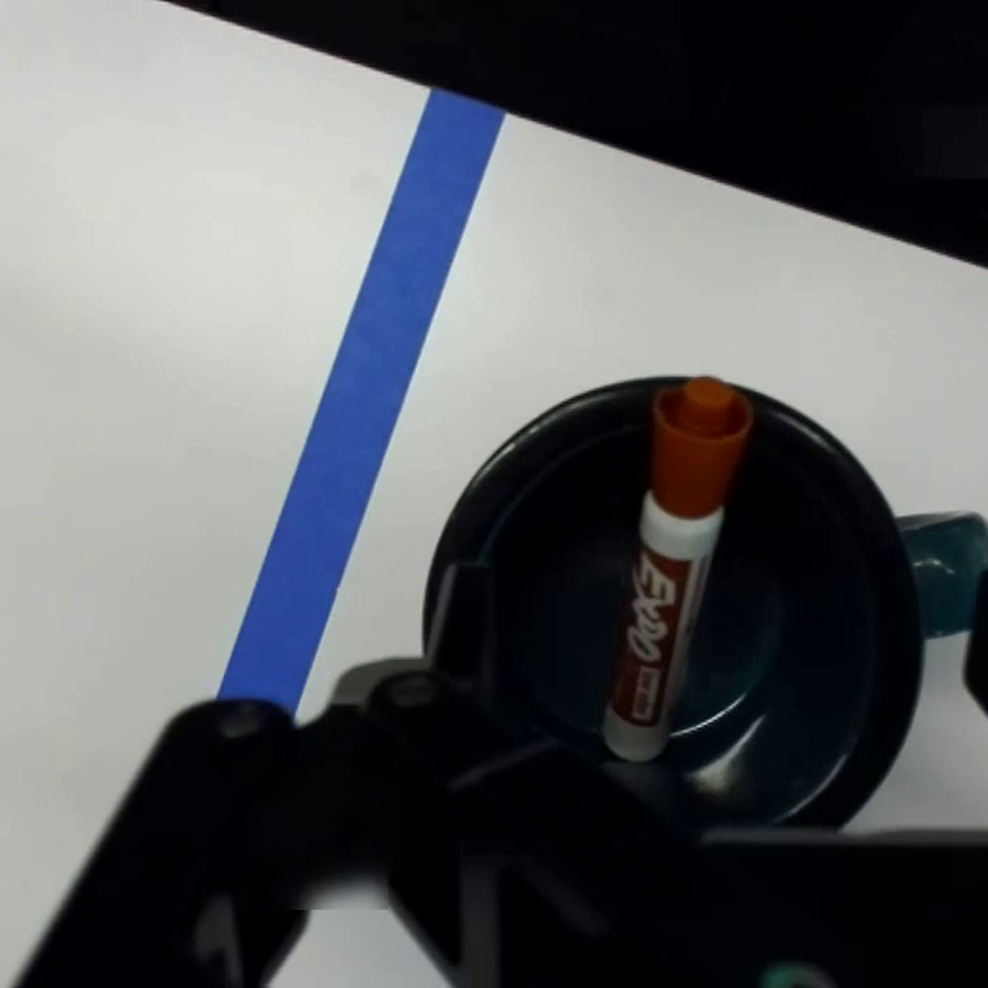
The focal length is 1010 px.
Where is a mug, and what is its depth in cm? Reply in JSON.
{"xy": [839, 578], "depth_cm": 22.7}
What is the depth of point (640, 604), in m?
0.231
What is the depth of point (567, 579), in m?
0.290
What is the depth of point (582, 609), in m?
0.290
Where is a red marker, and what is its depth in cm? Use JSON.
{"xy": [704, 413], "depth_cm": 19.1}
